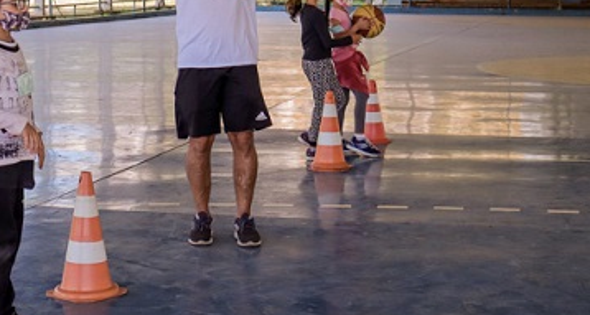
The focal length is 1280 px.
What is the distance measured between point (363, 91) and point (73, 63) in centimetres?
1255

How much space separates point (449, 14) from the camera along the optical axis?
50951 mm

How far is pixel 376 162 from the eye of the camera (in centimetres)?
1148

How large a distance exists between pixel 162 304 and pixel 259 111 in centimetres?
173

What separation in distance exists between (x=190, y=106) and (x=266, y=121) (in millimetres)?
496

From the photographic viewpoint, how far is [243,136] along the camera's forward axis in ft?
26.1

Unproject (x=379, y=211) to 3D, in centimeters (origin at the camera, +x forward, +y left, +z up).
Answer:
(907, -60, -39)

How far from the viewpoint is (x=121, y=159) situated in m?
11.8

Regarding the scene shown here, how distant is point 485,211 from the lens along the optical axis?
9.07 metres

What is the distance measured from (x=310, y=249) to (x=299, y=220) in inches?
38.5

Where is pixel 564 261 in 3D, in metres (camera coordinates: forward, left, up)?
(7.45, -1.58, -0.61)

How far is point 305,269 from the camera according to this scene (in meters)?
7.29

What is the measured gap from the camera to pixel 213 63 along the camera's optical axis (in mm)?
7741

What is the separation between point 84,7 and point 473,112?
35655 millimetres

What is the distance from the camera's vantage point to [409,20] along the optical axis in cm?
4378

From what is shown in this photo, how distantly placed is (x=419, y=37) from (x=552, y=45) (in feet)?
16.0

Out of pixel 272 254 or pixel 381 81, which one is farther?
pixel 381 81

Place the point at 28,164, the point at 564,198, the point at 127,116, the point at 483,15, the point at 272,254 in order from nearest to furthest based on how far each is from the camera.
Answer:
the point at 28,164
the point at 272,254
the point at 564,198
the point at 127,116
the point at 483,15

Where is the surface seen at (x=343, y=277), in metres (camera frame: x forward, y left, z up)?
(7.07, -0.27, -0.66)

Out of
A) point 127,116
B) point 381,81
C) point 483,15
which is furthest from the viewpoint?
point 483,15

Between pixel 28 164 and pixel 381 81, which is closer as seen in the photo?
pixel 28 164

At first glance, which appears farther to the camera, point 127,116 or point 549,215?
point 127,116

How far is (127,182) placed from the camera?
10464 mm
